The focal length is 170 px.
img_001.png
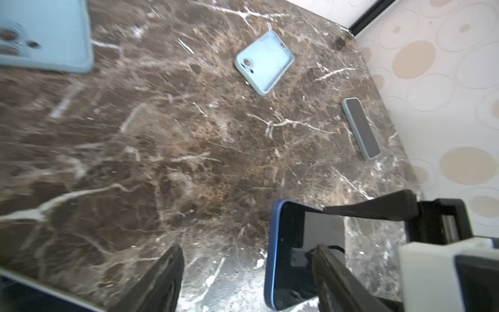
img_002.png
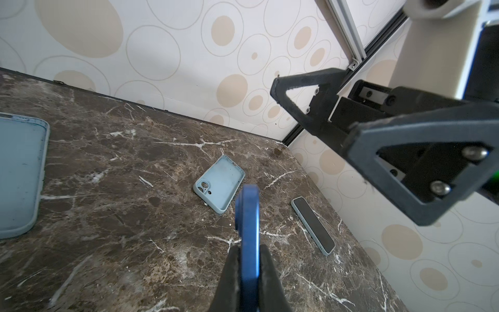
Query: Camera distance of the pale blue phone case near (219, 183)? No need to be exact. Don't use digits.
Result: Three hundred sixty-nine millimetres.
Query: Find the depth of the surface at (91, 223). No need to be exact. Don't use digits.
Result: Two hundred one millimetres.
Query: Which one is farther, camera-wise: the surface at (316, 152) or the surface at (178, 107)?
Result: The surface at (316, 152).
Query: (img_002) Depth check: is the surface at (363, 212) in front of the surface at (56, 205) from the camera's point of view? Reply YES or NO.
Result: NO.
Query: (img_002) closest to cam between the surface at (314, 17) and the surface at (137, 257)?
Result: The surface at (137, 257).
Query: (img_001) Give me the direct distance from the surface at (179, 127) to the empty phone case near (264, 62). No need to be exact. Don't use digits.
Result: Two hundred ten millimetres.
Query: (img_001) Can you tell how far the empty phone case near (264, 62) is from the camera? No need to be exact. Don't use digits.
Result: Three hundred thirty millimetres.
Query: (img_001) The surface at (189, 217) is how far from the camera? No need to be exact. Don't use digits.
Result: One hundred ninety-two millimetres.
